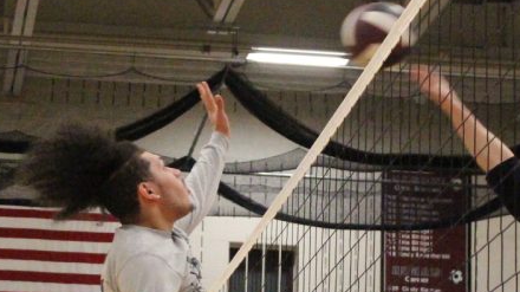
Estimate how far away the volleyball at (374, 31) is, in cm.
596.9
